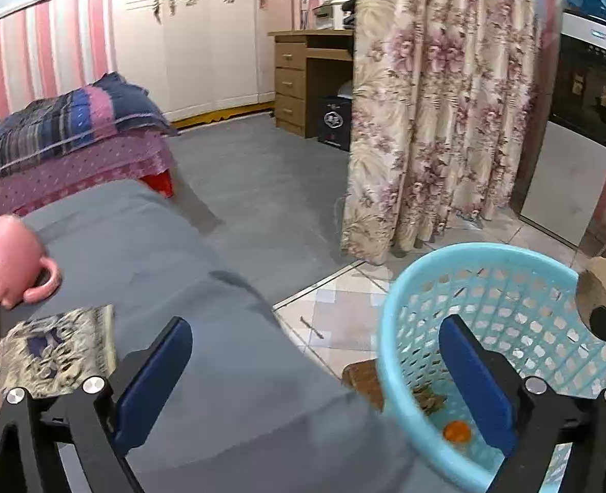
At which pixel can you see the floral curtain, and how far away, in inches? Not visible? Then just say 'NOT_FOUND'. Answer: (437,112), 29 in
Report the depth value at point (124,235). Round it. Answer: Roughly 12 in.
